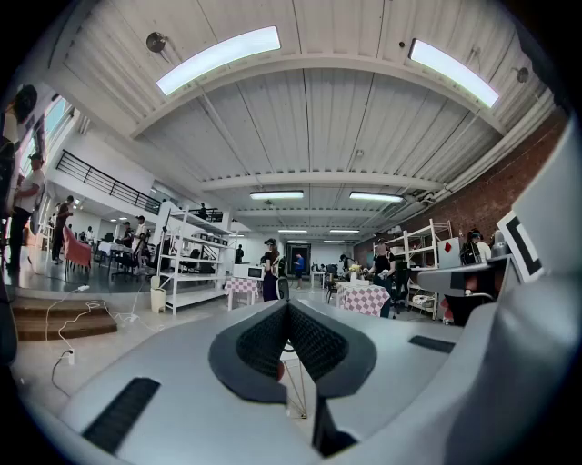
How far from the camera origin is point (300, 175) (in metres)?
2.543

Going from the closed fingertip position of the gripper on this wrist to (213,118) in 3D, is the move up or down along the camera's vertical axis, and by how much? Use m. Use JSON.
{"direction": "up", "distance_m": 1.626}

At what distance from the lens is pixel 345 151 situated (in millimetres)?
1939

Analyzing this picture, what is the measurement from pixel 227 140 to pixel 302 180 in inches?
58.59

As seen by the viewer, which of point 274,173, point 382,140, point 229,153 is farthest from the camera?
point 274,173

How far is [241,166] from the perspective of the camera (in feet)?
8.203

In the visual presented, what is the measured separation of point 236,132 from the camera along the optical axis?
1.693 metres

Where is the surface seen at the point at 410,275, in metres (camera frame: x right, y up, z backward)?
(3.004, -1.021, -2.577)

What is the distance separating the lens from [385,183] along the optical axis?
2.300 m

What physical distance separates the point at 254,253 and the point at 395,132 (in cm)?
566.7

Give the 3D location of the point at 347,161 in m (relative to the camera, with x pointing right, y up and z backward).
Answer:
(1.093, 1.295, -2.159)

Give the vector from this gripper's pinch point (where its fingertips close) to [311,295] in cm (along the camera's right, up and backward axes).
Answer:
(86.6, -211.8, -439.7)

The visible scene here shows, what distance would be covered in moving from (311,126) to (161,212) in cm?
873.4

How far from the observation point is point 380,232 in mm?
4898

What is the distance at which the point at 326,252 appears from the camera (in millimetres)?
5927

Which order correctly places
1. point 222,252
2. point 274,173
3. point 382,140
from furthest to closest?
point 222,252 > point 274,173 > point 382,140

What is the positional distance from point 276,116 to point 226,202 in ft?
10.544

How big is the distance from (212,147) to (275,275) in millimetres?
2559

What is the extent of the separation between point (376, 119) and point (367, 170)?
1.125 meters

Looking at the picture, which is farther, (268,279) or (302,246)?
(302,246)

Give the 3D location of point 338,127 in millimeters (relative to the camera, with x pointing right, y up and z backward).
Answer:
(715, 1454, -1533)

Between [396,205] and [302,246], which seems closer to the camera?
[396,205]

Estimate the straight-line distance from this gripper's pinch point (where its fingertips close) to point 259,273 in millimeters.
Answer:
2391

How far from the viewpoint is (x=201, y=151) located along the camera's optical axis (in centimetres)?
201.0

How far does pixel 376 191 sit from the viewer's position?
9.711ft

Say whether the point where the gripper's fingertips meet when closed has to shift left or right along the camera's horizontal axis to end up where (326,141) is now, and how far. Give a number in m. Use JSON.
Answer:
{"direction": "right", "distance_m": 0.590}

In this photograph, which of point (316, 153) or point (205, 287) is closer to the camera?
point (316, 153)
